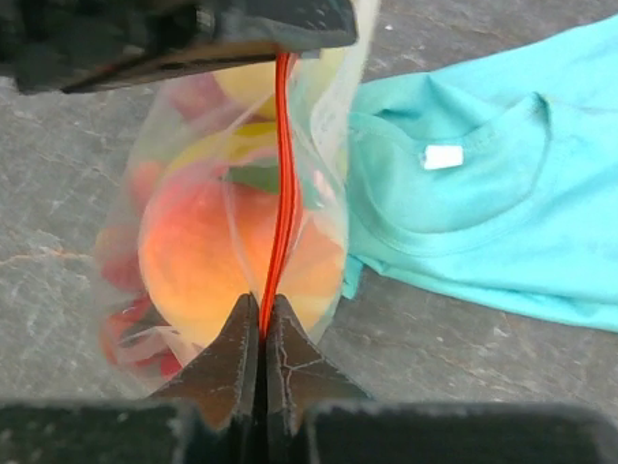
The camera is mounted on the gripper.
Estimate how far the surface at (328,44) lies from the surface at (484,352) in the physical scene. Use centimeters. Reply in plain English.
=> The straight-line distance between the surface at (484,352) and the surface at (328,44) is 25.9 centimeters.
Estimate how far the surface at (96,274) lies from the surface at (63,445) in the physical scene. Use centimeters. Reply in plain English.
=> The straight-line distance between the surface at (63,445) and the surface at (96,274) is 35.5 centimeters.
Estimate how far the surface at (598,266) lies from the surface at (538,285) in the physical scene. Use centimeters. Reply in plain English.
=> The straight-line distance between the surface at (538,285) and the surface at (598,266) is 4.0 centimeters.
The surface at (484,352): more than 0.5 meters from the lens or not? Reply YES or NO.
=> NO
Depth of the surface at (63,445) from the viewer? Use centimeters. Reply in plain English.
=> Relative to the camera, the surface at (63,445) sits at a depth of 3.1 centimeters.
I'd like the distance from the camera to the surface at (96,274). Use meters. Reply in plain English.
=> From the lens, the surface at (96,274) is about 0.360 meters away.
